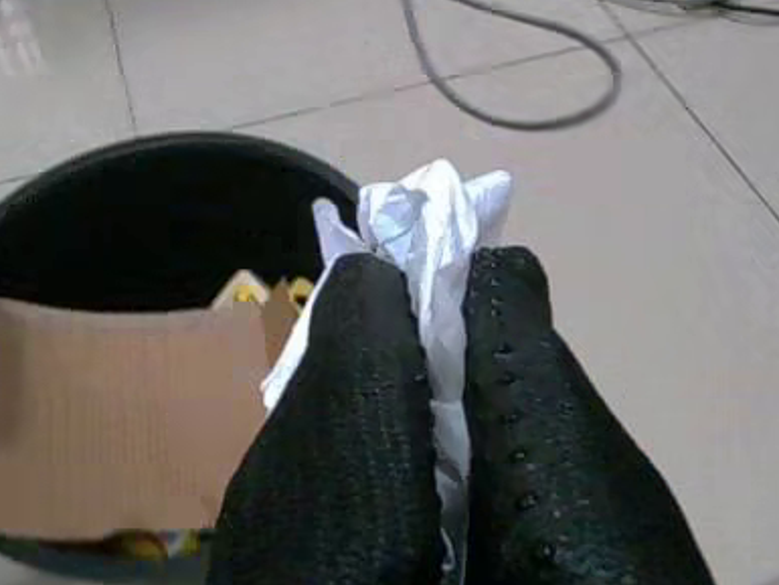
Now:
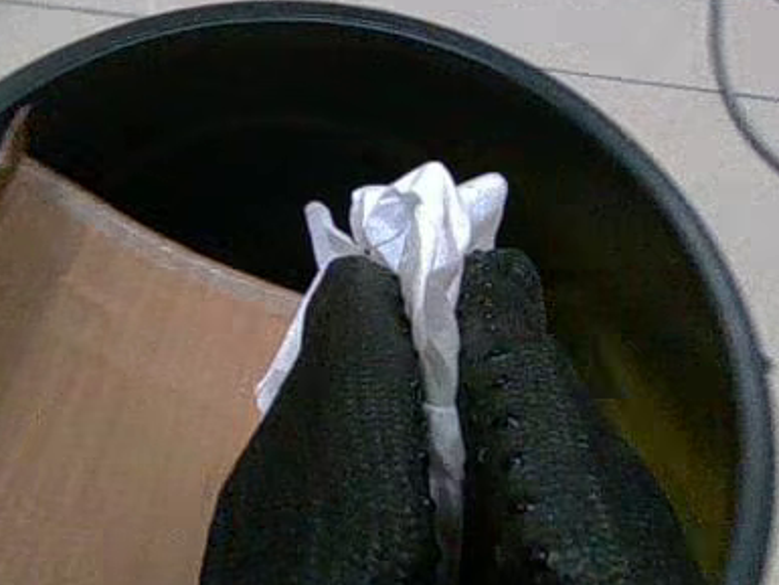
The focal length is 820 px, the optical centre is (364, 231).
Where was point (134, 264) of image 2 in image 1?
[63, 331]
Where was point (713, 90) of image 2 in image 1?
[427, 81]
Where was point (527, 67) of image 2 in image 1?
[241, 138]
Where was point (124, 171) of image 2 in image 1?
[34, 284]
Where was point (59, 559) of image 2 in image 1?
[84, 479]
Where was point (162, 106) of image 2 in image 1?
[44, 237]
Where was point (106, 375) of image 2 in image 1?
[71, 392]
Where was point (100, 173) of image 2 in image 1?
[21, 290]
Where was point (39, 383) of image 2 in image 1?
[36, 406]
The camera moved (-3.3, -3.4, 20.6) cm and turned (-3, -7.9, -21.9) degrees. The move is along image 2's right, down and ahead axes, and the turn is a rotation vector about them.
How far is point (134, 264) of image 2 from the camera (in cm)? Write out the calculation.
In image 1: (63, 331)
Lens distortion: small
Without the rotation = (63, 331) rotated by (3, 7.9, 21.9) degrees = (177, 192)
Parallax in y = 192 - 264 = -72 px
Pixels from centre = 192 - 231 = -39 px
Depth = (focal length * move down - pixels from centre * move ahead) / parallax = (820 * (-3.4) - (-39) * 20.6) / (-72) = (-2788 - (-803.4)) / (-72) = -1984.6 / (-72) = 27.6 cm
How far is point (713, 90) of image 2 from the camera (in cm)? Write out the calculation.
In image 1: (427, 81)
Lens distortion: small
Without the rotation = (427, 81) rotated by (3, 7.9, 21.9) degrees = (603, 90)
Parallax in x = 603 - 713 = -110 px
Pixels from centre = 603 - 364 = 239 px
Depth = (focal length * move right - pixels from centre * move ahead) / parallax = (820 * (-3.3) - 239 * 20.6) / (-110) = (-2706 - 4923.4) / (-110) = -7629.4 / (-110) = 69.4 cm
